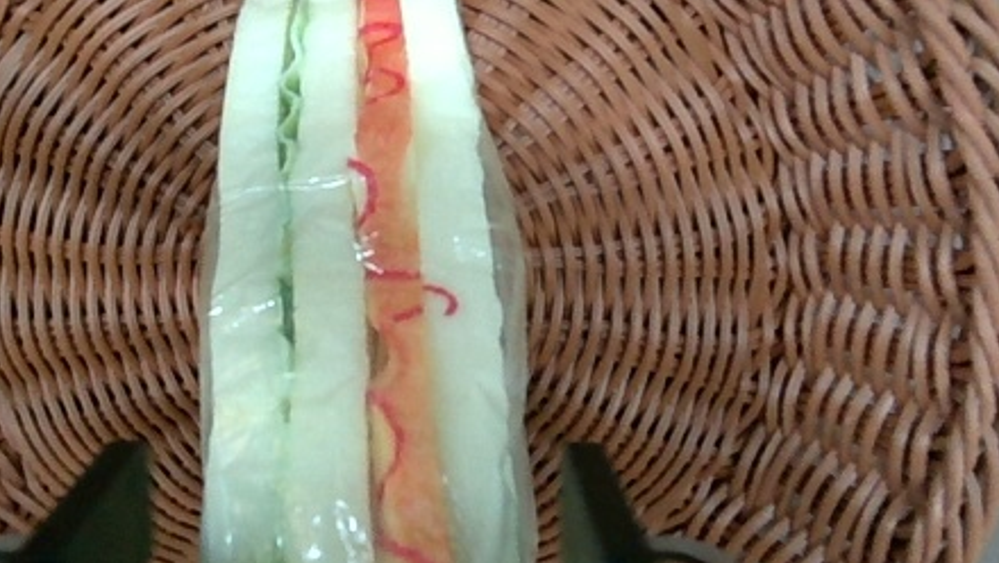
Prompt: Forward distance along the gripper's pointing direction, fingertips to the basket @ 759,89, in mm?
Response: 61 millimetres

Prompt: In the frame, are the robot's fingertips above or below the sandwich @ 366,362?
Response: Below

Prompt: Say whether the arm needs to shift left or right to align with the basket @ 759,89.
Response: Right

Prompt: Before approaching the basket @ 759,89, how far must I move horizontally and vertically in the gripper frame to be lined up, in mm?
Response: 93 millimetres right; 68 millimetres up

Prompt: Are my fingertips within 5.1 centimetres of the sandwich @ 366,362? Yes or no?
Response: Yes

